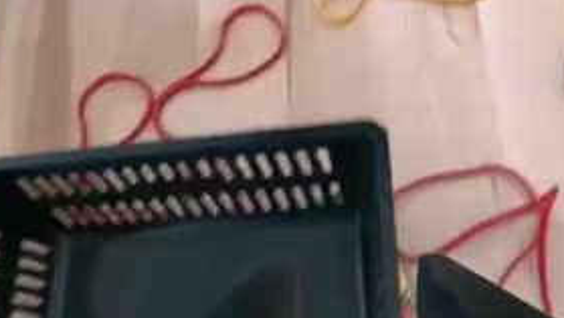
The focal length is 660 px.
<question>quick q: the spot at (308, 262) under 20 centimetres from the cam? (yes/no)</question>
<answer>no</answer>
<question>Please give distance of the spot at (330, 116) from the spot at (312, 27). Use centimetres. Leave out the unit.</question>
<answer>5.1</answer>
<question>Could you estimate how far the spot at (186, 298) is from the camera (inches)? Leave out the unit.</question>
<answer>10.1</answer>
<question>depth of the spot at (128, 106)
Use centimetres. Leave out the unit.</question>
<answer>33.1</answer>
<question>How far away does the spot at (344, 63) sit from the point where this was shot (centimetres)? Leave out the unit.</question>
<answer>31.1</answer>
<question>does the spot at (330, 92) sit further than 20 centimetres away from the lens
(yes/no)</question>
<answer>yes</answer>
